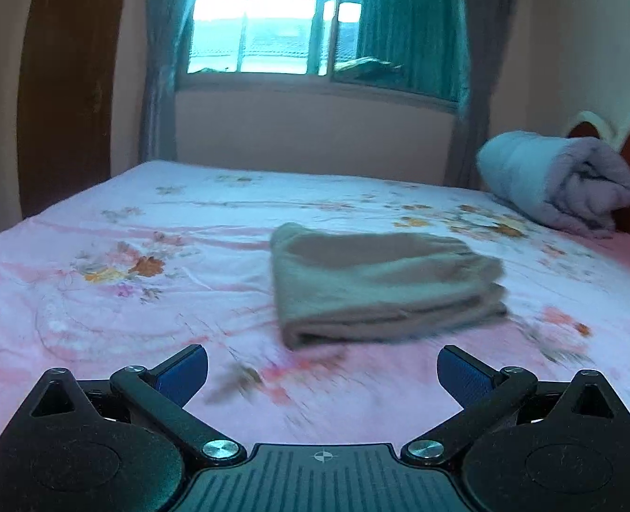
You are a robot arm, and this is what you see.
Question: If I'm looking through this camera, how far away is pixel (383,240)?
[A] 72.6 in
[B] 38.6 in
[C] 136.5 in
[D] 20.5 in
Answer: [D] 20.5 in

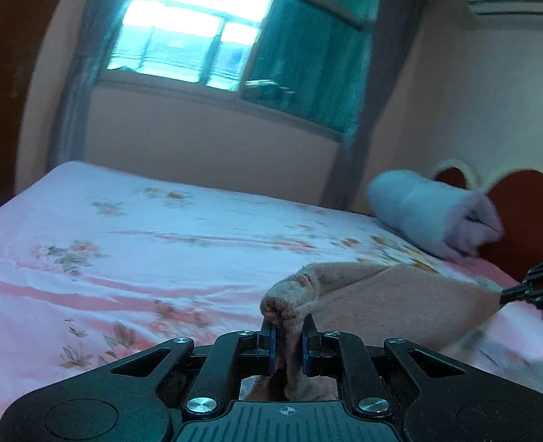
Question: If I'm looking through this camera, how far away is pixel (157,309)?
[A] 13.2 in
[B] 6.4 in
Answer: [A] 13.2 in

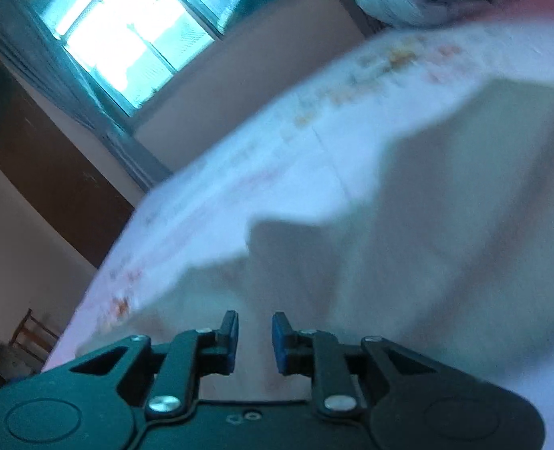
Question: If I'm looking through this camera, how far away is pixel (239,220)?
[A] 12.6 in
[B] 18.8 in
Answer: [B] 18.8 in

